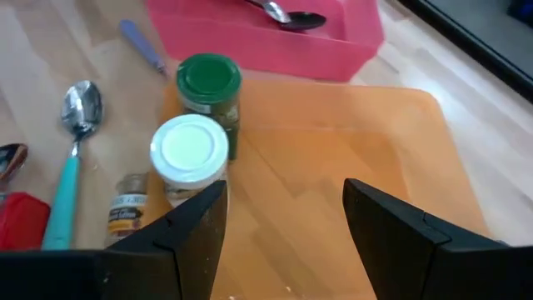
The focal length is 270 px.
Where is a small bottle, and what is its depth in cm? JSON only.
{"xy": [125, 215], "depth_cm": 20.0}
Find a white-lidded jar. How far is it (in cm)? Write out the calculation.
Pixel: (190, 155)
Endpoints: (150, 152), (228, 152)
Apparent span = 228 - 150 = 78 px
True span ≈ 4.4 cm
Depth = focal length * true span / apparent span = 270 * 4.4 / 78 = 15.2 cm
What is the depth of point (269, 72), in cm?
33.5
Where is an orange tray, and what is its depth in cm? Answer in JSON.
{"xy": [350, 166], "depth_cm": 28.9}
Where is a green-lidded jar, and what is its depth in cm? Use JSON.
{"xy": [208, 90], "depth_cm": 17.8}
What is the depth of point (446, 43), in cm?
40.7
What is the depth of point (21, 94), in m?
0.277
